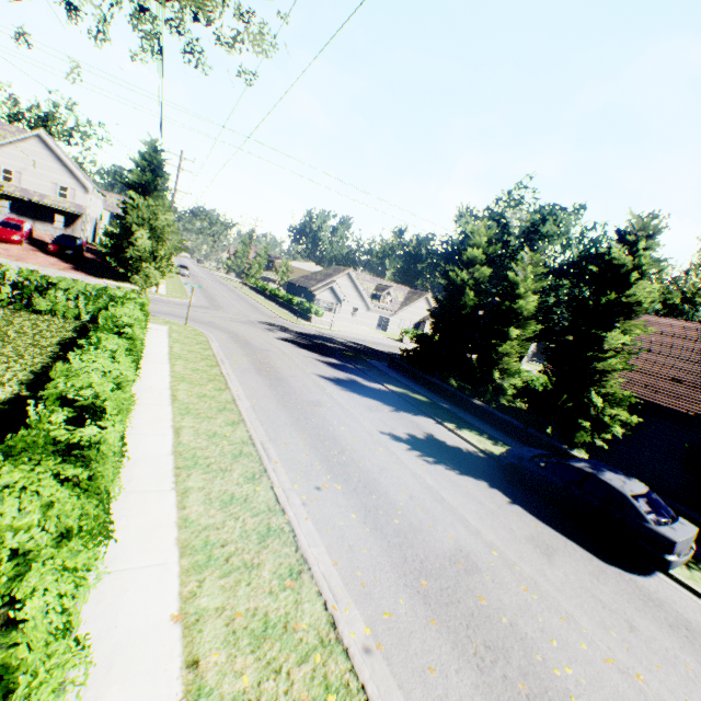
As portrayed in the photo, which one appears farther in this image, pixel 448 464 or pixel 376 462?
pixel 448 464

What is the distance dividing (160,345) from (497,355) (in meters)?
16.7

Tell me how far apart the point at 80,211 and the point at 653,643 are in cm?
5726

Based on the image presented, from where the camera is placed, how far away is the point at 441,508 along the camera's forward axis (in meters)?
8.77

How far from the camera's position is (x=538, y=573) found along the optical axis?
7.33 m

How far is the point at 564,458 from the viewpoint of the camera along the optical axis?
35.0 feet

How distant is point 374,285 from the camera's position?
5666cm

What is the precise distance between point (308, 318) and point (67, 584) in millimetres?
37066

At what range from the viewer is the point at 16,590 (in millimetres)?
2703

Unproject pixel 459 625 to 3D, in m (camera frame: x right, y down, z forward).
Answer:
(1.72, 4.36, 5.55)

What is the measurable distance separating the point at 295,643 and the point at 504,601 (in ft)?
13.1

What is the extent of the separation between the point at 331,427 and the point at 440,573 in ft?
19.7

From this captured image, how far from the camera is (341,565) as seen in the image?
6.11 meters

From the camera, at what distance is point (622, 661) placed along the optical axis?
226 inches

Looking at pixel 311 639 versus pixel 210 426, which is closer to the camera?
pixel 311 639

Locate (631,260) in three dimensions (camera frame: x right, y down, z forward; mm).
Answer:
(11529, -3708, 14383)

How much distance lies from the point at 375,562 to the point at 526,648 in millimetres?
2594

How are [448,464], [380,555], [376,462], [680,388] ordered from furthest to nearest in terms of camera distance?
[680,388]
[448,464]
[376,462]
[380,555]

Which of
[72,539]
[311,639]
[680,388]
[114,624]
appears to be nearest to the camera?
[72,539]

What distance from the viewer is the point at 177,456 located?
775cm

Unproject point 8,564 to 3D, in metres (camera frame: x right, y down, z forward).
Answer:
(-2.86, 1.79, 2.93)

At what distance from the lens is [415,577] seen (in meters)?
6.29

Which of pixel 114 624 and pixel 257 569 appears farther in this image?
pixel 257 569
